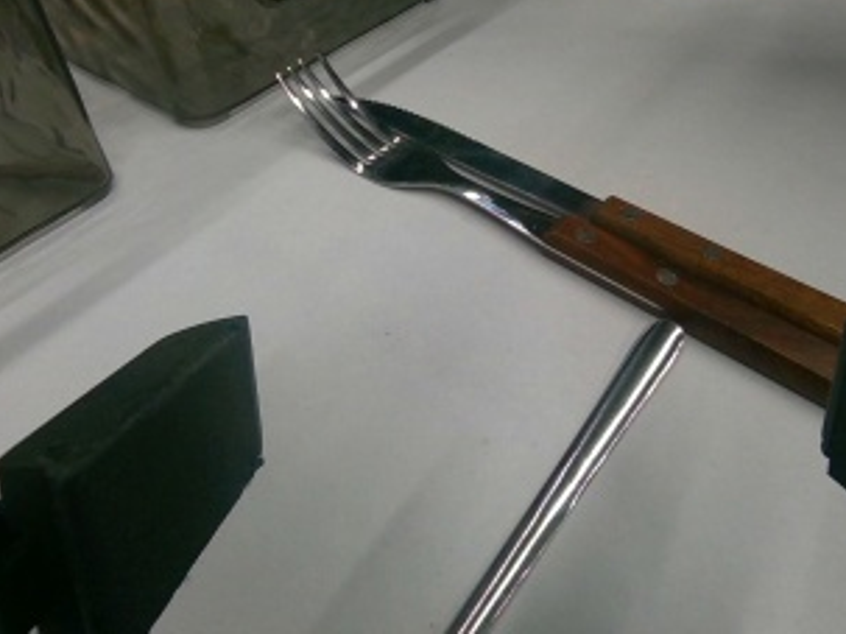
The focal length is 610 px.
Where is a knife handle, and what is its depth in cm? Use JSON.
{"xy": [766, 342], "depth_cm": 16.0}
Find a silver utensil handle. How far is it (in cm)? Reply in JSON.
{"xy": [649, 361], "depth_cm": 16.3}
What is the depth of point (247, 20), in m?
0.198
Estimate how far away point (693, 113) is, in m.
0.251
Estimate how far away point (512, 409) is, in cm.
15.0
